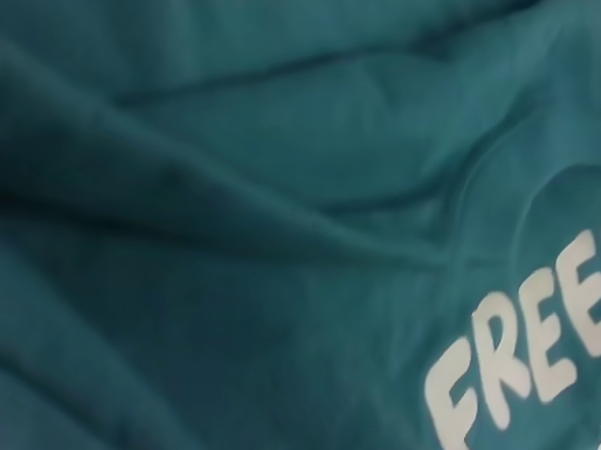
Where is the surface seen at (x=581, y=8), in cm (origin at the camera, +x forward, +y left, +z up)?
(40.7, -13.7, 10.6)

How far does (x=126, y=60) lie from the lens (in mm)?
222

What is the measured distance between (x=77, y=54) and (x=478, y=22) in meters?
0.19

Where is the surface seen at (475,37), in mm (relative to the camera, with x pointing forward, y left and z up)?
(336, -70, 75)

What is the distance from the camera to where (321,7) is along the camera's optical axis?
277 millimetres

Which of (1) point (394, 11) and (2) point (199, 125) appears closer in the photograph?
(2) point (199, 125)

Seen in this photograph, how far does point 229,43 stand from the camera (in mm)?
247

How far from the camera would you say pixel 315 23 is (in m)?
0.28

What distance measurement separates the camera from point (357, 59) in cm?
28.5

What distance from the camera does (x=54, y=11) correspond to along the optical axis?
20.9 centimetres

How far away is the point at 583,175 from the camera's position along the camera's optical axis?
0.40 metres

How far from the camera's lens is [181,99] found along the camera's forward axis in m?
0.23

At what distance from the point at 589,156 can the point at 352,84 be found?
171 millimetres

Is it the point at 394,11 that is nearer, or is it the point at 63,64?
the point at 63,64

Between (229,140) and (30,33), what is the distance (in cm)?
6.1

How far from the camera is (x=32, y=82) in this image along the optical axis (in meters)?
0.20

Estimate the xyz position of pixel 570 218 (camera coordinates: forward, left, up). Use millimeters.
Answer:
(392, -128, 3)

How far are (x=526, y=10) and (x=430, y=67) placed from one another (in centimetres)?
8.5

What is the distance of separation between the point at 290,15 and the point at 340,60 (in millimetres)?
23

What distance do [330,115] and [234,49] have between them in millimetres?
39
